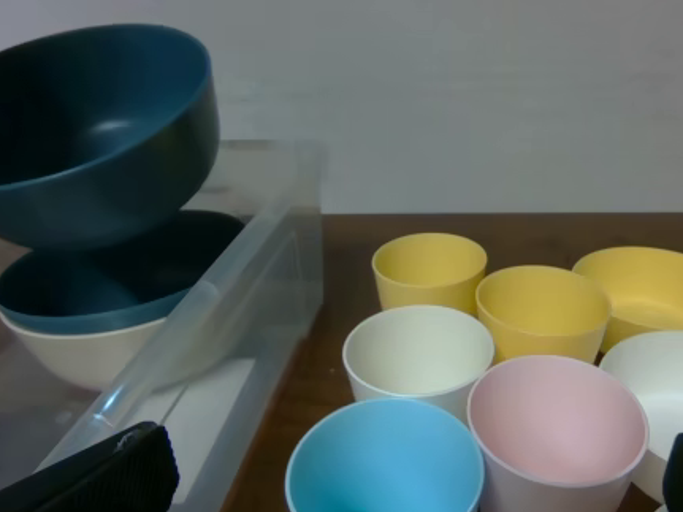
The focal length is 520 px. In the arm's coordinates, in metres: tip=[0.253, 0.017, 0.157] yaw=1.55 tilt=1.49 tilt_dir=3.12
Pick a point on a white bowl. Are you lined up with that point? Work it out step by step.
White bowl: pixel (68, 349)
Going straight down, the gripper lands: below the picture
Error right in the picture ≈ -0.215 m
Error up in the picture ≈ 0.182 m
Picture right, in the arm's axes = (cos(yaw), sin(yaw)) = (cos(1.55), sin(1.55)) = (0.021, 1.000)
Picture up, in the arm's axes = (-sin(yaw), cos(yaw)) = (-1.000, 0.021)
Move = error right · picture right + error up · picture up = -0.215 · (0.021, 1.000) + 0.182 · (-1.000, 0.021) = (-0.187, -0.211) m
Goal = tip + move = (0.253, 0.017) + (-0.187, -0.211) = (0.066, -0.194) m
Distance to move = √((-0.187)² + (-0.211)²) = 0.282 m
Lined up (within 0.02 m)? 0.282 ≥ 0.02, so no
